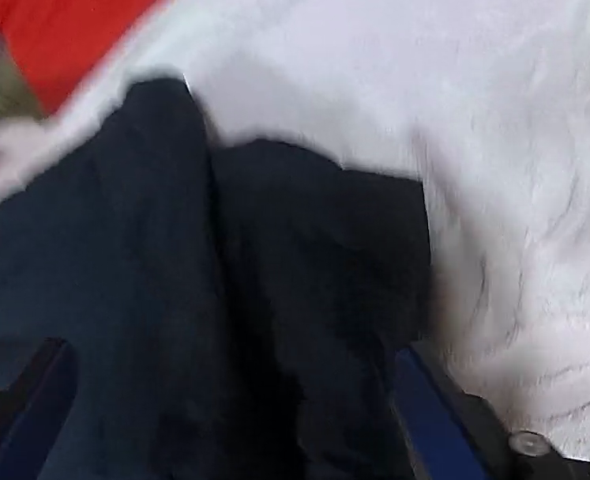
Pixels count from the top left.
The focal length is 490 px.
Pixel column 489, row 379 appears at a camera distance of 160 millimetres.
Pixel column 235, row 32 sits 355 millimetres from the camera.
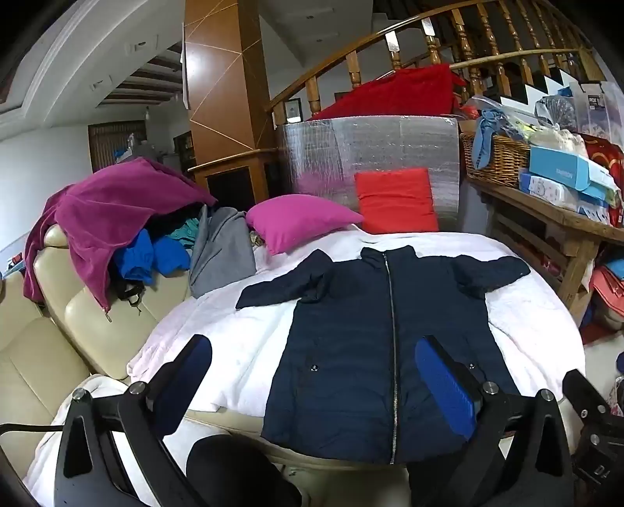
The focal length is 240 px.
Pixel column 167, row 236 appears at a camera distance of 773 millimetres.
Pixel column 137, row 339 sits 529 millimetres from the camera.
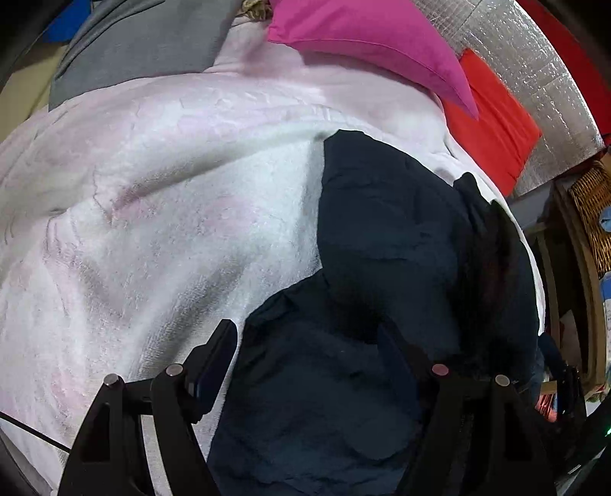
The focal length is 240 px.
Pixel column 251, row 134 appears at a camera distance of 183 millimetres.
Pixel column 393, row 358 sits 89 millimetres from the camera.
